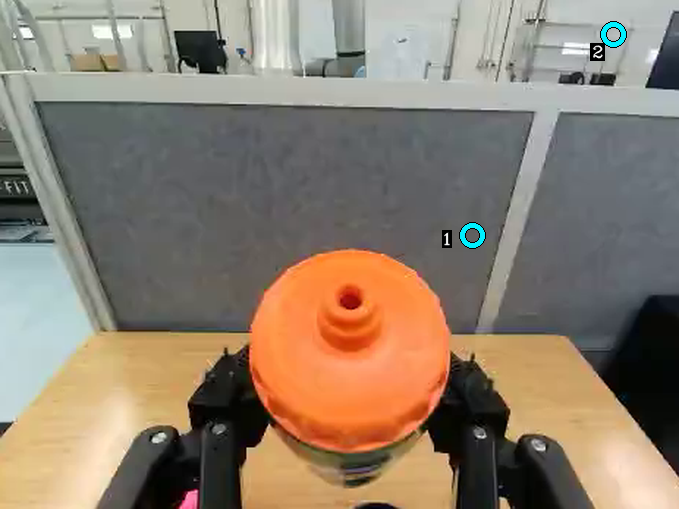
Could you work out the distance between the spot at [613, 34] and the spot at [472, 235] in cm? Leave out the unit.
669.1
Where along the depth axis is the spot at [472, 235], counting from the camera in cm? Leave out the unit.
70.4
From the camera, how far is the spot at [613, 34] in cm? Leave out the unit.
520.6
